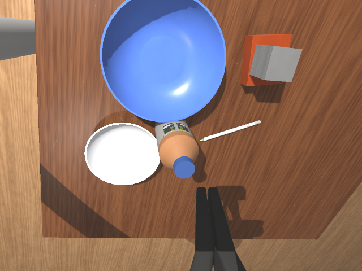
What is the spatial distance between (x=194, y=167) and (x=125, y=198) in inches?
10.63

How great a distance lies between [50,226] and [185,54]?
0.498 meters

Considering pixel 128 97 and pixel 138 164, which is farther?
pixel 138 164

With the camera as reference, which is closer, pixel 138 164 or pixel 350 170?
pixel 138 164

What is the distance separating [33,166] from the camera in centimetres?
123.3

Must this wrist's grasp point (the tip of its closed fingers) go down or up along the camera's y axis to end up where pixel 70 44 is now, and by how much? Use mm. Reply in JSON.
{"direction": "up", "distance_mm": 176}

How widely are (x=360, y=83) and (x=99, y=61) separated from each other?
559mm

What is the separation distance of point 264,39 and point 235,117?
15.8 cm

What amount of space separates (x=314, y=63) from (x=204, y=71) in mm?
241

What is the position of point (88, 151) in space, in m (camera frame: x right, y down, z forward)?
(-0.177, 0.030, 0.387)

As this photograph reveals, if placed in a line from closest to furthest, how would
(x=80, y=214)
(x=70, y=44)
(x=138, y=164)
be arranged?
(x=70, y=44) < (x=138, y=164) < (x=80, y=214)

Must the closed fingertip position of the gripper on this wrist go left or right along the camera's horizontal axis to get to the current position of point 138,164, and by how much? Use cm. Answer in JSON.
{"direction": "left", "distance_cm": 10.5}

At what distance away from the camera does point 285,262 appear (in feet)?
7.571

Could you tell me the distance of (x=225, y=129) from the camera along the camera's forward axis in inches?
17.66

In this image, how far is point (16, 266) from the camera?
1.576 m

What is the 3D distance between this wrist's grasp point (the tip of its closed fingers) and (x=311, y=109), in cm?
48.1

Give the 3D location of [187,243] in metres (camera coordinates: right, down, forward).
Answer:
(0.059, 0.976, 1.828)

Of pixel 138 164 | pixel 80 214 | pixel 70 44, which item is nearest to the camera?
pixel 70 44

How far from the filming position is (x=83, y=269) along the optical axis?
1.732m

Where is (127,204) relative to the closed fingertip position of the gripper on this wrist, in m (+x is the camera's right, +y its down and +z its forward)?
(-0.141, 0.138, 0.400)

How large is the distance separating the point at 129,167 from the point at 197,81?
23.3 centimetres

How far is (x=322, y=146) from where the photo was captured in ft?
1.724

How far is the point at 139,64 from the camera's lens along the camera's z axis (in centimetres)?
35.3

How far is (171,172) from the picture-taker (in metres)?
0.474

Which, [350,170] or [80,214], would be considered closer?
[80,214]

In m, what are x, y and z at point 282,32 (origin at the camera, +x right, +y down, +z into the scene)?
(0.190, -0.192, 0.377)

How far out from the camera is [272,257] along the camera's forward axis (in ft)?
7.234
